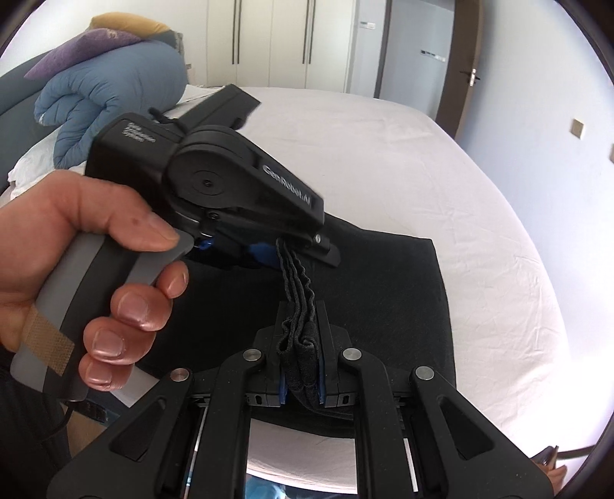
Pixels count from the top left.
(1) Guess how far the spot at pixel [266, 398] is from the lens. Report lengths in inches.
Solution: The depth of the spot at pixel [266, 398] is 2.6 in.
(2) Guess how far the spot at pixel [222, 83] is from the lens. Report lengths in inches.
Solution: The depth of the spot at pixel [222, 83] is 76.7 in.
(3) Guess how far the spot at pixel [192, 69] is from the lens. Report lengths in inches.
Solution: The depth of the spot at pixel [192, 69] is 69.6 in.
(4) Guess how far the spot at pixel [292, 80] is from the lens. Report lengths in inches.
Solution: The depth of the spot at pixel [292, 80] is 72.4 in.
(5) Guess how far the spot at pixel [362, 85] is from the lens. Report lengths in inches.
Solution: The depth of the spot at pixel [362, 85] is 79.3 in.
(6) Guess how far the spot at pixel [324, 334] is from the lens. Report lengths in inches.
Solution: The depth of the spot at pixel [324, 334] is 3.6 in.
